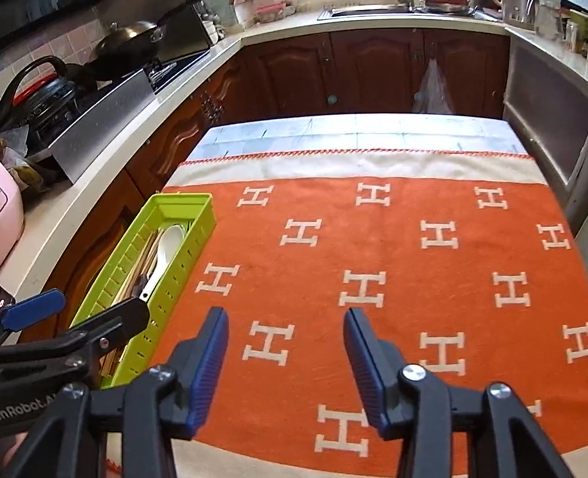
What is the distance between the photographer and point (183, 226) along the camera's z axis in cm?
43.7

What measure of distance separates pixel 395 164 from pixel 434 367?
0.304 m

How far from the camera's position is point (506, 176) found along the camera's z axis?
377 millimetres

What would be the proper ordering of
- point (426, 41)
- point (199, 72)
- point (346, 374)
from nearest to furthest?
point (346, 374)
point (199, 72)
point (426, 41)

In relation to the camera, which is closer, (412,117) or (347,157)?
(347,157)

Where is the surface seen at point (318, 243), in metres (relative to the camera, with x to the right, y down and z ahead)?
(0.030, 0.005, 0.367)

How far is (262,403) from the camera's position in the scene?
253mm

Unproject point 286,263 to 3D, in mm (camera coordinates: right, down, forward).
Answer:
(-8, 28, 358)

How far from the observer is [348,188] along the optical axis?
420 mm

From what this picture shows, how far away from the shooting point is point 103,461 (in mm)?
53

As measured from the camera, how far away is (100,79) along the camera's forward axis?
73.6 centimetres

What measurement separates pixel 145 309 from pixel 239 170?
398 millimetres

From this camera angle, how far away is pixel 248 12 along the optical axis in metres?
1.144

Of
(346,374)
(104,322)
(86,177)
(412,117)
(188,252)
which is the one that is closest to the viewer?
(104,322)

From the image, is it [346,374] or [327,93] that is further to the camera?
[327,93]

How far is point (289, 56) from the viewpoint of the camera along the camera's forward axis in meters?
1.040

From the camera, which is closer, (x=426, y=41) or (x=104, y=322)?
(x=104, y=322)

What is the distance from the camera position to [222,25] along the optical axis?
1.087 meters

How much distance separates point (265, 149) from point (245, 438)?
0.465 m

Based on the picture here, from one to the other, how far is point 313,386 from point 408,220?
0.228m

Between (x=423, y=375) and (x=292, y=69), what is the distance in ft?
4.059

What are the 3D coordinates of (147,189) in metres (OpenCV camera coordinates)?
(-0.322, -0.108, 0.608)

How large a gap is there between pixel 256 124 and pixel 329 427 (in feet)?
1.915
